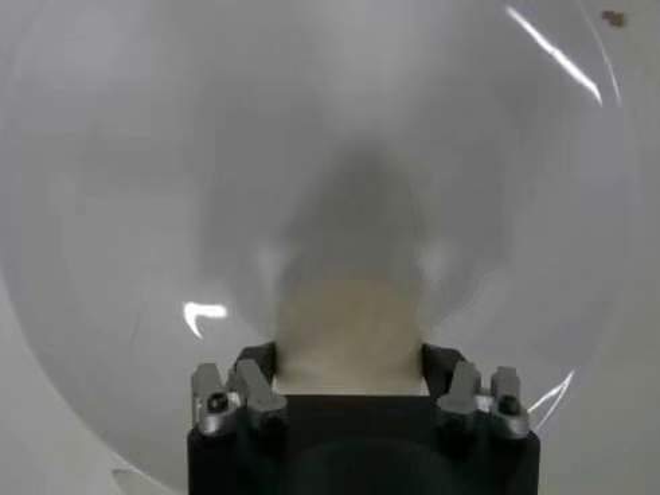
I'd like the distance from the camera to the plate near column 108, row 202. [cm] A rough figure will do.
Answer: 22 cm
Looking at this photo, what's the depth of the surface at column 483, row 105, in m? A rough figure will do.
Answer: 0.24 m
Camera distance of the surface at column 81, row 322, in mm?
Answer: 220 mm
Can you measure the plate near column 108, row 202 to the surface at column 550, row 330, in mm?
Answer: 251 mm
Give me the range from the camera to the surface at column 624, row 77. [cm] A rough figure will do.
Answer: 25 cm
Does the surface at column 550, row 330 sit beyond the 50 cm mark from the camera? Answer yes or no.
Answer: No
